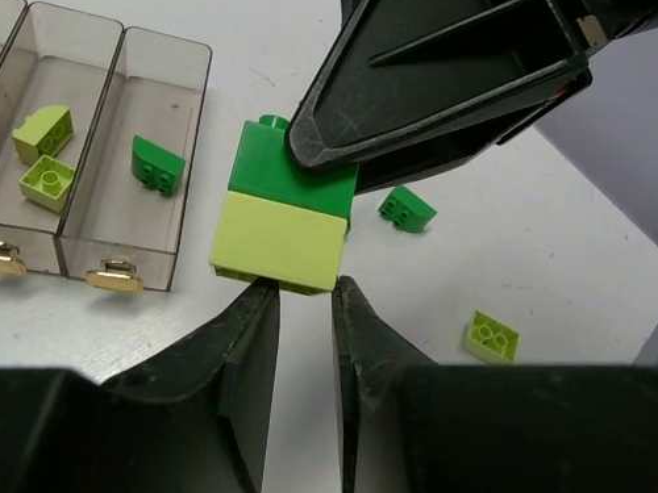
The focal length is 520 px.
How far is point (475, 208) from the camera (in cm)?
56.1
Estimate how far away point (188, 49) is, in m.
0.478
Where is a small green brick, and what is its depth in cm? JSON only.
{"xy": [45, 184], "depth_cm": 39.7}
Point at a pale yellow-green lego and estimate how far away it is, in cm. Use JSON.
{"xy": [287, 243], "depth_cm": 12.6}
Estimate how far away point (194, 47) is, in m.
0.477
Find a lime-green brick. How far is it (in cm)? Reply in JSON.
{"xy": [45, 132], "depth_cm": 40.9}
